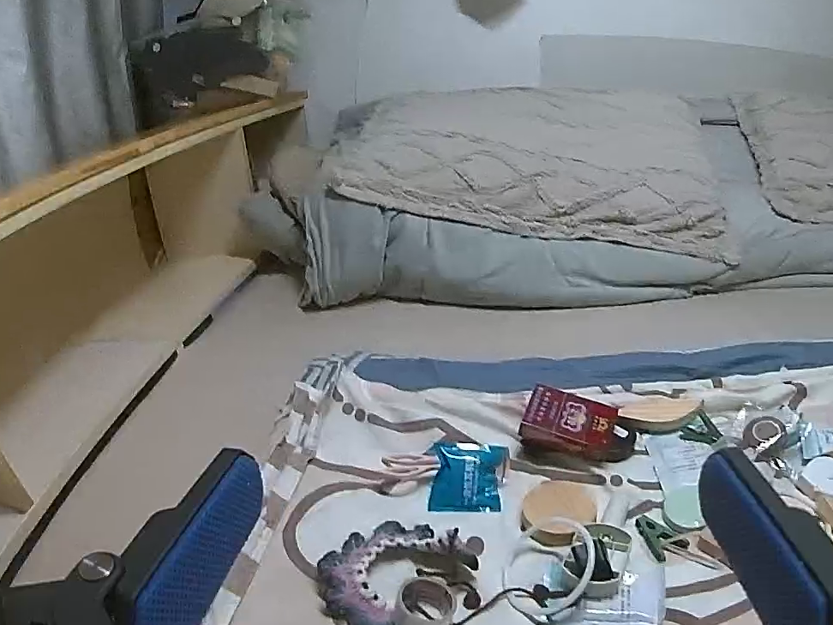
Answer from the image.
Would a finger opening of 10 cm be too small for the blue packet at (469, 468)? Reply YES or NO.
NO
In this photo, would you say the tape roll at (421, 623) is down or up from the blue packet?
down
